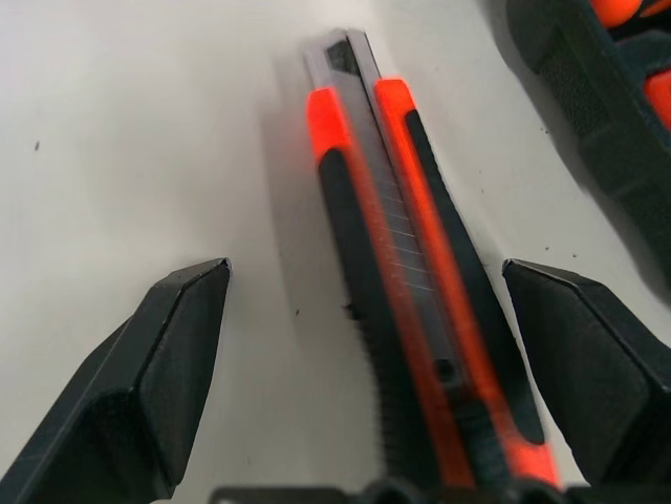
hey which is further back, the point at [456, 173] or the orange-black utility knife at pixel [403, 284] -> the point at [456, 173]
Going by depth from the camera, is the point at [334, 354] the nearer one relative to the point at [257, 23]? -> yes
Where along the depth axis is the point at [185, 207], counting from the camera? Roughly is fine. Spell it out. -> ten centimetres
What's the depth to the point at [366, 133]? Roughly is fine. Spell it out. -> ten centimetres
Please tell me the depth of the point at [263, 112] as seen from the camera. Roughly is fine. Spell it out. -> eleven centimetres
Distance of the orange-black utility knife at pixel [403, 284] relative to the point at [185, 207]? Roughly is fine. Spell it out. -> six centimetres
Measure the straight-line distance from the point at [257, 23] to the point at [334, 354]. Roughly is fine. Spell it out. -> ten centimetres
